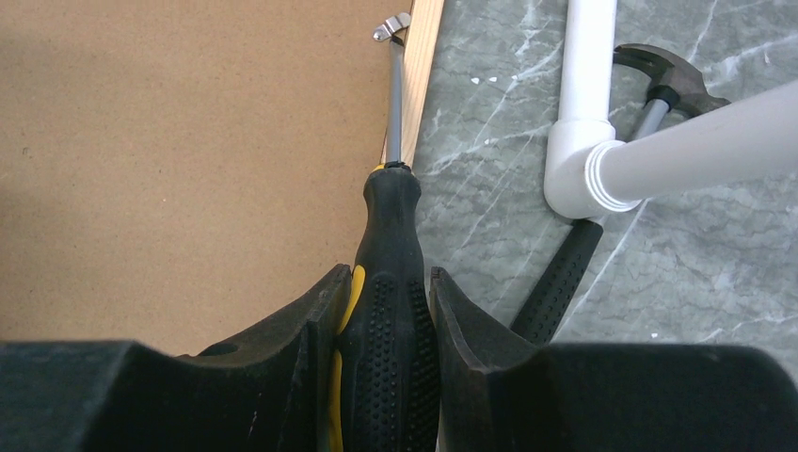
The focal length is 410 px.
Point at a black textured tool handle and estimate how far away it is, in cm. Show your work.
Position in the image: (544, 308)
Edges: (544, 271), (575, 290)
Apparent size = sqrt((575 - 544)^2 + (290 - 271)^2) = 36 px
Real size: about 1.8 cm
Distance from the camera = focal length * real size / apparent size = 410 * 1.8 / 36 = 20.5 cm
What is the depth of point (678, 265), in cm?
24.3
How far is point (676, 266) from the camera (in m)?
0.242
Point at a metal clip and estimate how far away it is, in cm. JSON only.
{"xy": [397, 23], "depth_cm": 21.3}
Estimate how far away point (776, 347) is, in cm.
25.0
